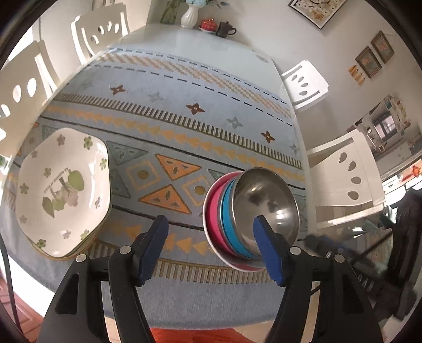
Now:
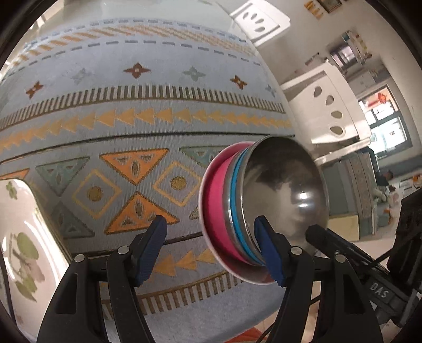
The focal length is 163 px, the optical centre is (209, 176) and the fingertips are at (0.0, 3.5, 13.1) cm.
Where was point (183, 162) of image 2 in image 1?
[208, 178]
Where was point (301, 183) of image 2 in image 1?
[280, 206]
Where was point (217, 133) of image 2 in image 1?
[238, 168]
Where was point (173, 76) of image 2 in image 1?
[219, 121]
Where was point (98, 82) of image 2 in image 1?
[167, 106]
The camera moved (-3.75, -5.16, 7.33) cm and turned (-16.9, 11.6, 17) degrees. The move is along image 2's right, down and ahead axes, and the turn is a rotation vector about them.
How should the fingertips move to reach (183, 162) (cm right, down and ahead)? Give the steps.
Same point in image 1: (208, 178)
Lens distortion: small
Without the rotation = (208, 178) rotated by (16.9, -11.6, -17) degrees = (167, 134)
Parallax in y = 134 - 162 = -28 px
Pixels from centre = 134 - 176 = -42 px
Depth = (focal length * move down - pixels from centre * move ahead) / parallax = (163 * (-5.16) - (-42) * 7.33) / (-28) = (-841.08 - (-307.86)) / (-28) = -533.22 / (-28) = 19.0 cm
Right of the camera = (x - centre x) * depth / focal length = (183 - 209) * 19.0 / 163 = -3.0 cm
Down from the camera = (y - centre y) * depth / focal length = (162 - 176) * 19.0 / 163 = -1.6 cm
From the fingertips = (right, down, depth) - fingertips = (-3.0, -1.6, 19.0) - (0.0, 3.5, 13.1) = (-3.0, -5.1, 5.9) cm
Would closing now pinch that exact spot? no
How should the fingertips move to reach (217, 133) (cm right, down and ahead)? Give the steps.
Same point in image 1: (238, 168)
Lens distortion: small
Without the rotation = (238, 168) rotated by (16.9, -11.6, -17) degrees = (195, 115)
Parallax in x = 195 - 217 = -22 px
Pixels from centre = 195 - 209 = -14 px
Depth = (focal length * move right - pixels from centre * move ahead) / parallax = (163 * (-3.75) - (-14) * 7.33) / (-22) = (-611.25 - (-102.62)) / (-22) = -508.63 / (-22) = 23.1 cm
Right of the camera: about 1.2 cm
Down from the camera: about -6.3 cm
From the fingertips = (right, down, depth) - fingertips = (1.2, -6.3, 23.1) - (0.0, 3.5, 13.1) = (1.2, -9.8, 10.0) cm
Would closing now pinch that exact spot? no
